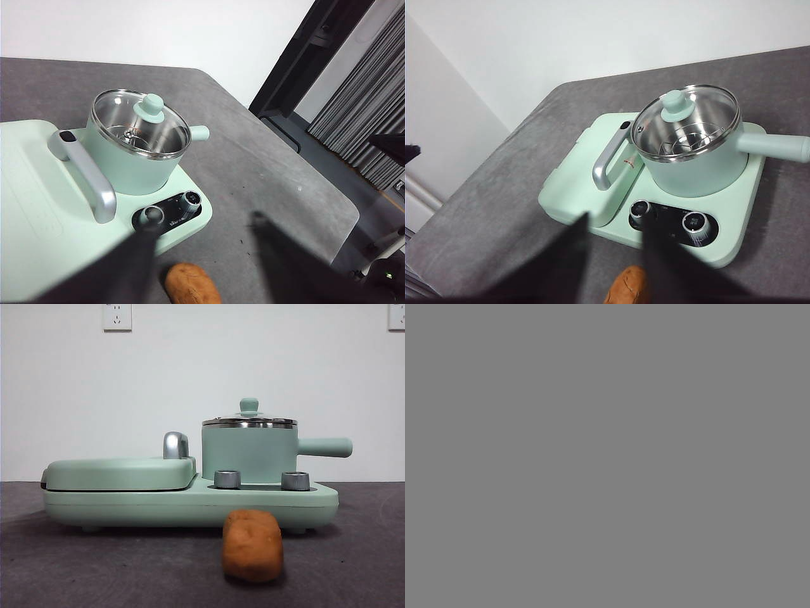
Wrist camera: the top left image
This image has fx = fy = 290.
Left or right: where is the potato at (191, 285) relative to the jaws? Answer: left
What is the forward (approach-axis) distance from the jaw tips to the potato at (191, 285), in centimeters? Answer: ~20.0 centimeters
